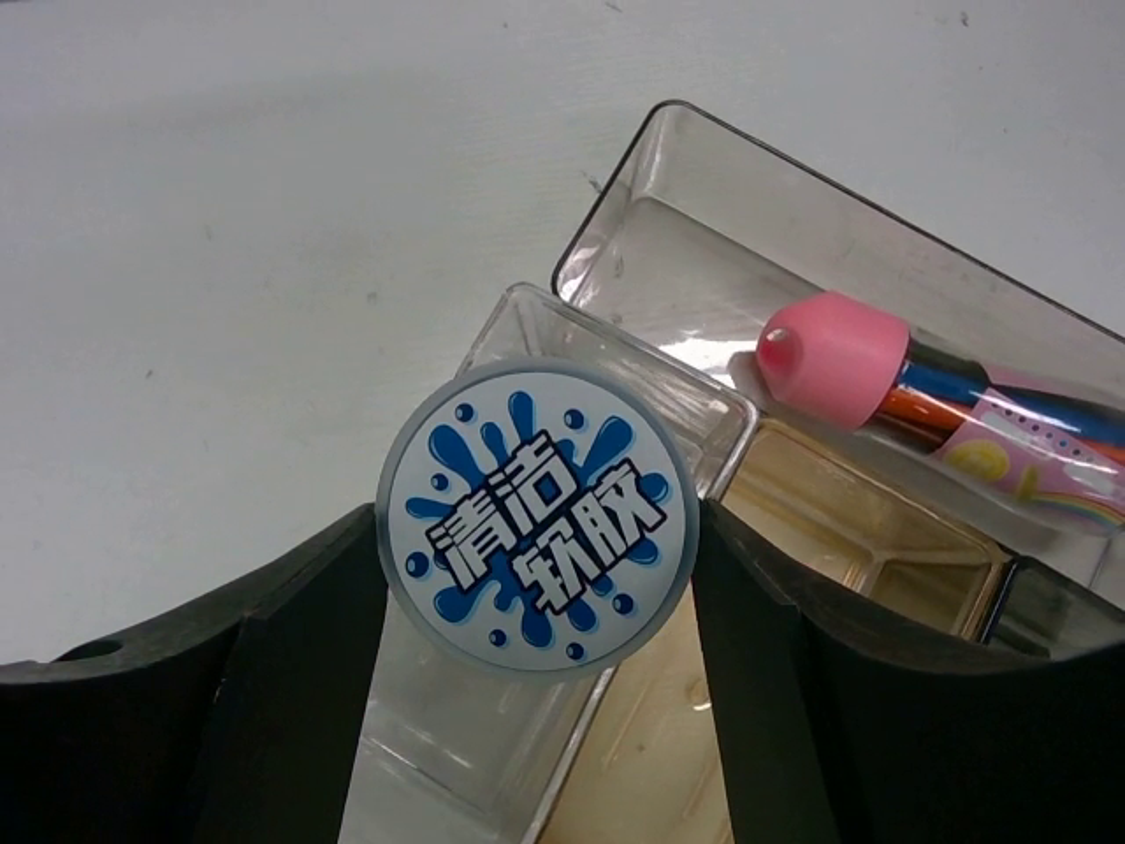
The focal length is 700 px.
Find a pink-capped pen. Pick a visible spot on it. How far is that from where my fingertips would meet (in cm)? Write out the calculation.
Where the fingertips would meet: at (541, 517), depth ≈ 14.9 cm
Pink-capped pen: at (834, 356), depth ≈ 22.3 cm
Ahead = object depth − fingertip depth = 22.3 − 14.9 = 7.4 cm
Right of the fingertips ≈ 9.1 cm
Down from the fingertips ≈ -4.2 cm
Straight-line distance = √(ahead² + right² + down²) = √(7.4² + 9.1² + (-4.2)²) = 12.5 cm
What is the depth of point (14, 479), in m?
0.246
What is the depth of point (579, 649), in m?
0.130
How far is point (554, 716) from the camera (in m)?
0.233
